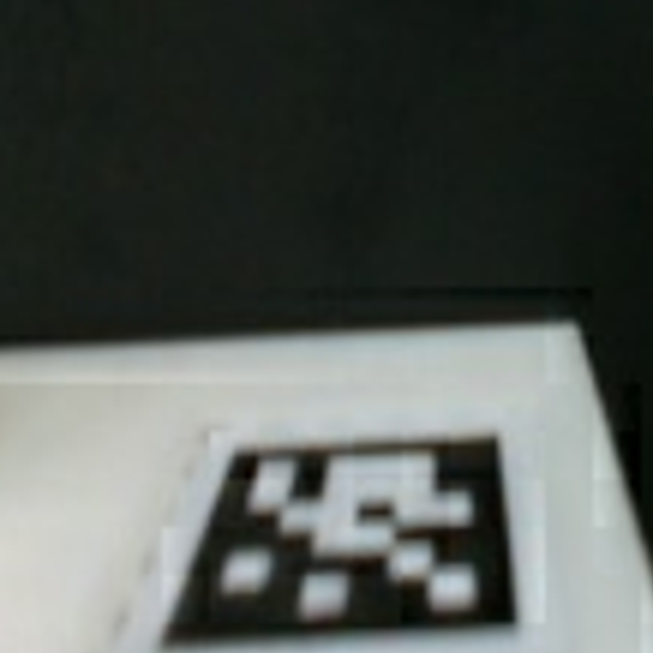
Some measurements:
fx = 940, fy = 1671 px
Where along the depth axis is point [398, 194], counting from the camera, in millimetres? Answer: ~86 mm
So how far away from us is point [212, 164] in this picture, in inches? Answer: ~3.4 in
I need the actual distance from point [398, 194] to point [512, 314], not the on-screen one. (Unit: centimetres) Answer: ~1.2 cm
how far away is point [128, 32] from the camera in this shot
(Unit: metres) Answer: ~0.087 m
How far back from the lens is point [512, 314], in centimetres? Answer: ~8.6 cm
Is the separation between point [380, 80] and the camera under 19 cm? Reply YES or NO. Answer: YES
